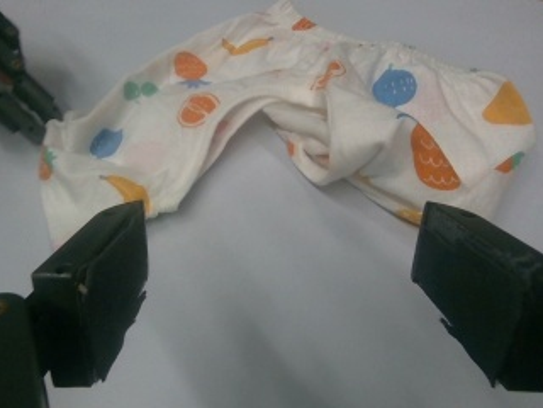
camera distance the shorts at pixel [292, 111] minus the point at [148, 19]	-12.6 cm
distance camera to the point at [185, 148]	23.0 cm
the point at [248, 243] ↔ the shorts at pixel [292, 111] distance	8.2 cm
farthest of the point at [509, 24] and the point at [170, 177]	the point at [509, 24]
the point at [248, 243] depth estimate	19.3 cm
